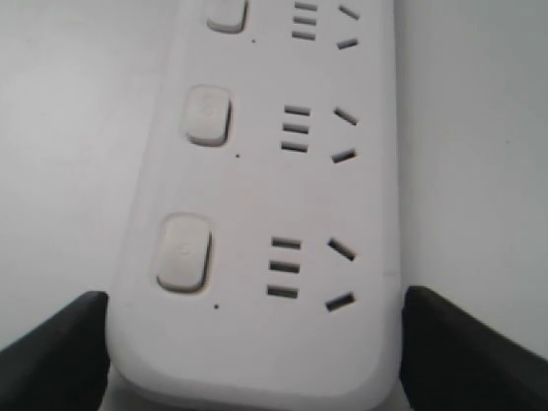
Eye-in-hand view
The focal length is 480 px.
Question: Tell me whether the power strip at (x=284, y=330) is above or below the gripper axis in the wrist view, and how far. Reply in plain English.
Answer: A correction of 0.8 cm up.

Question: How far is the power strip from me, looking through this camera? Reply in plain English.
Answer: Depth: 11.0 cm.

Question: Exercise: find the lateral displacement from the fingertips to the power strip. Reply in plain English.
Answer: Should be 0.6 cm to the right.

